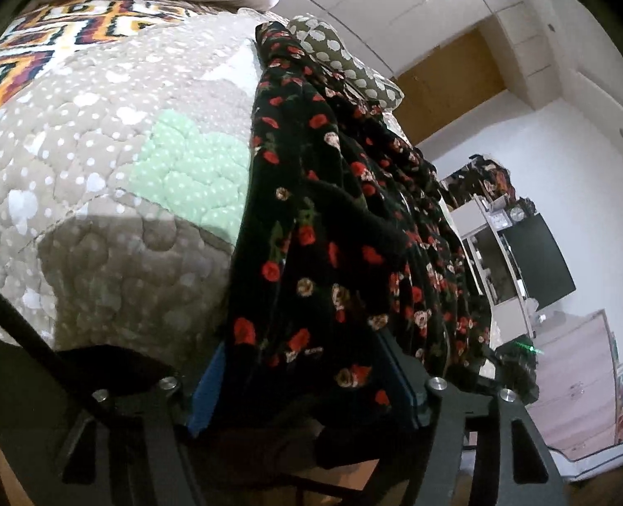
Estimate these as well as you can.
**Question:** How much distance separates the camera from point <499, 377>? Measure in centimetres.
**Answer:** 31.9 centimetres

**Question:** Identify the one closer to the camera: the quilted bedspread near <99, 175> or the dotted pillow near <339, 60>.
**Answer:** the quilted bedspread

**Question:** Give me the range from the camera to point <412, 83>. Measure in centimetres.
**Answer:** 238.6 centimetres

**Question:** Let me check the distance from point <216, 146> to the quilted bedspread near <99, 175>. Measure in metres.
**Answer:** 0.062 metres

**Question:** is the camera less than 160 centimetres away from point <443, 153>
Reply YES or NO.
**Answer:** NO

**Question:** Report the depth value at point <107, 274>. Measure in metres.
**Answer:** 0.073 metres

